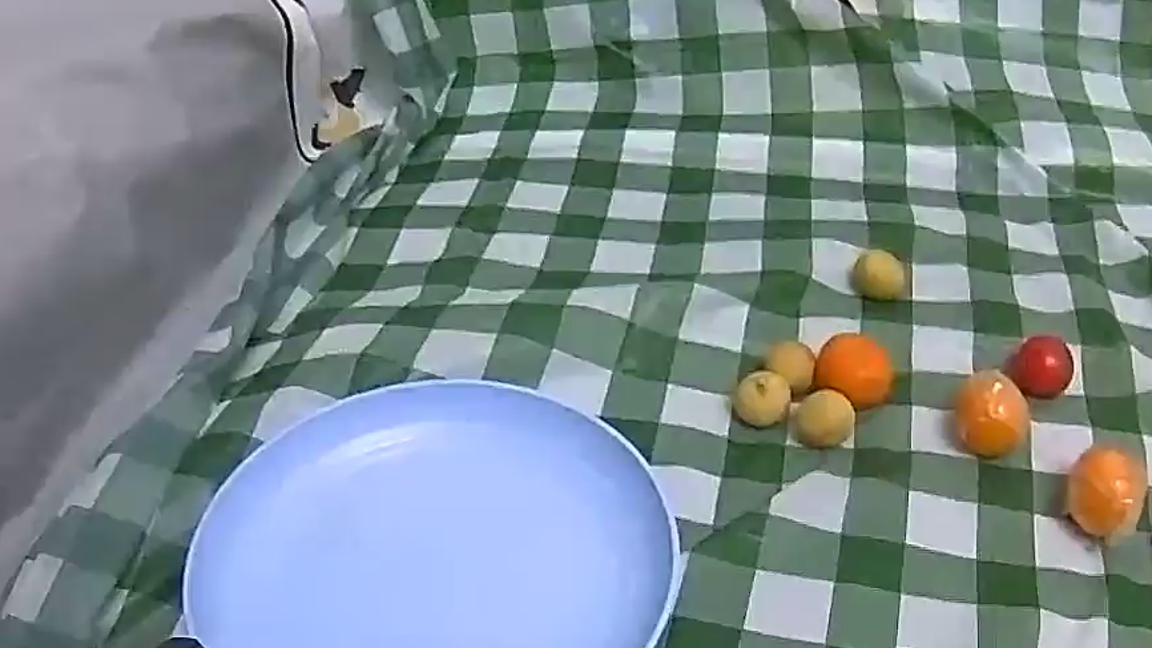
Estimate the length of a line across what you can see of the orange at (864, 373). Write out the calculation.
Physical size ~ 3.9 cm
Edge pixels: (821, 349), (892, 389)
Apparent size = sqrt((892 - 821)**2 + (389 - 349)**2) = 81 px
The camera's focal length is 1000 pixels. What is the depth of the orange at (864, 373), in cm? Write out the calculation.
Distance from the camera = focal length * physical size / apparent size = 1000 * 3.9 / 81 = 48.1 cm
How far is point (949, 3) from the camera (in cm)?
60.6
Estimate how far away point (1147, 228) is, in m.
0.538
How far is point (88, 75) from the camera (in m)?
0.476
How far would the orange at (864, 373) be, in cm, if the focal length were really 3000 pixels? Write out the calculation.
Distance from the camera = focal length * physical size / apparent size = 3000 * 3.9 / 81 = 144.4 cm
